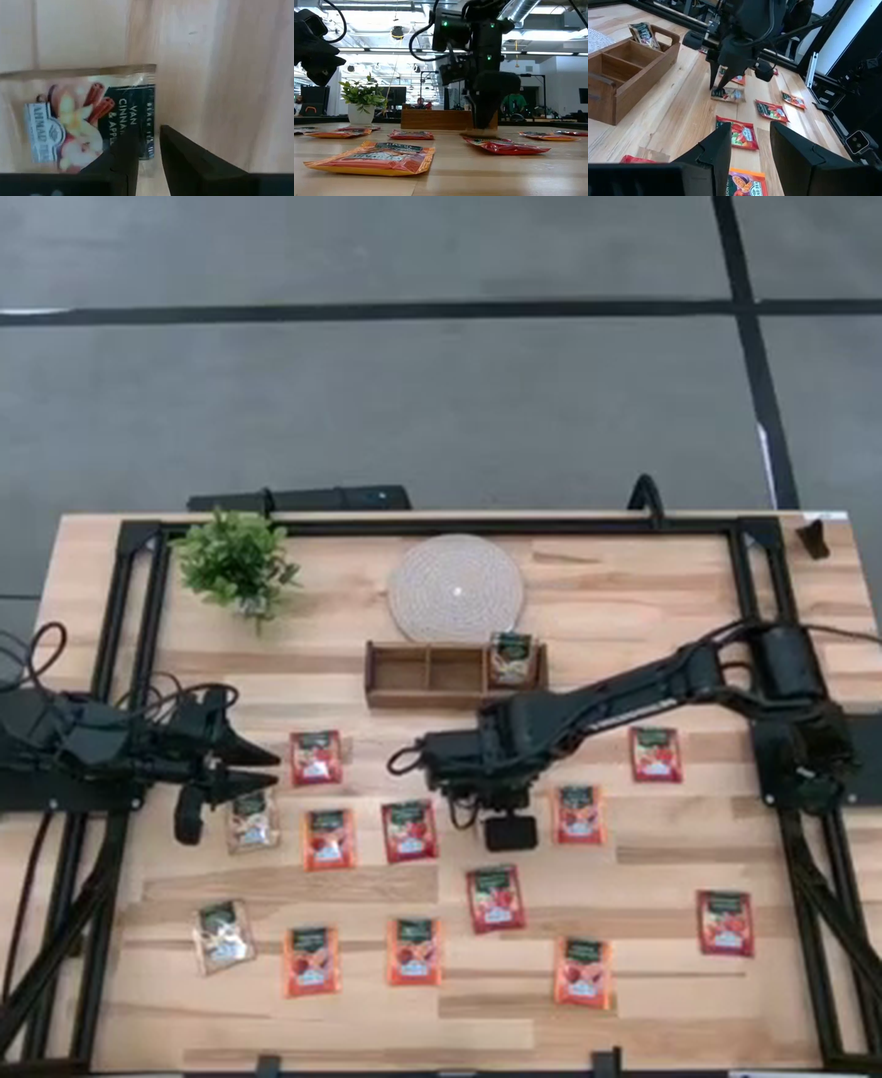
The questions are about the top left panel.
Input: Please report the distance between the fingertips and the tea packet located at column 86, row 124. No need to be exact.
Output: 0.03 metres
